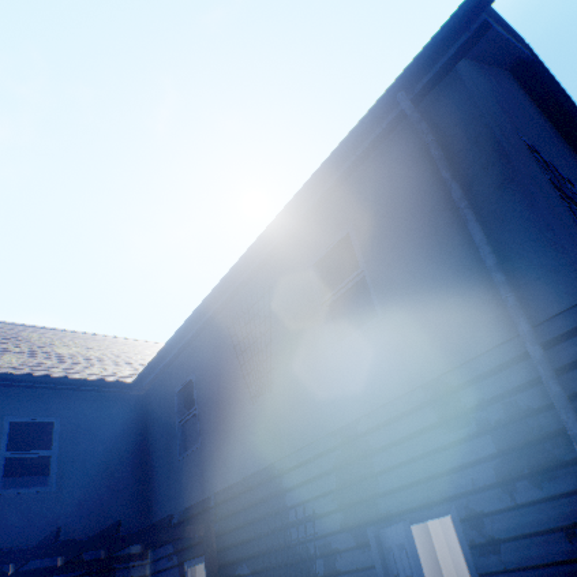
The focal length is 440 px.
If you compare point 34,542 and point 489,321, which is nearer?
point 489,321

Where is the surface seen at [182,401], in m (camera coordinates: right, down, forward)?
(-2.38, 2.60, 9.84)

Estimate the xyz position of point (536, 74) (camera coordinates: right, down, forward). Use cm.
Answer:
(588, -500, 1043)

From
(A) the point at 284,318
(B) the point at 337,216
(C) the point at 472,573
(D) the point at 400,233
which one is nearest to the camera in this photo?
(C) the point at 472,573

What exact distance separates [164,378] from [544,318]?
345 inches

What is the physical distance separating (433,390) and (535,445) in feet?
3.78

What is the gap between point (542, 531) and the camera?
3.37 m

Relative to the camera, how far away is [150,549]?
30.4 ft

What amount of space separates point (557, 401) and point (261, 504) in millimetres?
4718

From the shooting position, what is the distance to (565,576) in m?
3.16

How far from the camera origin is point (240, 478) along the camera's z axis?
7089 millimetres

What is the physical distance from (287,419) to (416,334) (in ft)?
8.51

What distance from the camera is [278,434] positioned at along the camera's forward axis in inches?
256

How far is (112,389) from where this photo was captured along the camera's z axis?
10.9 m

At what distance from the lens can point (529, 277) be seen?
157 inches

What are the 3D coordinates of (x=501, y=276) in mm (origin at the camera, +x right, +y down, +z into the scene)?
(2048, -105, 4088)

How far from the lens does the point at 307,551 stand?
5.46m

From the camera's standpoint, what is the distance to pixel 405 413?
187 inches

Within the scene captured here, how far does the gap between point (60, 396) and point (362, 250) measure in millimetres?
8224

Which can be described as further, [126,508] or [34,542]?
[126,508]

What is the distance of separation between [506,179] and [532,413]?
7.66ft

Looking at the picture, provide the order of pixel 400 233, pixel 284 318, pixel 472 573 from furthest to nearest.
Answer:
pixel 284 318, pixel 400 233, pixel 472 573

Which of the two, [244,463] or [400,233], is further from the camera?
[244,463]
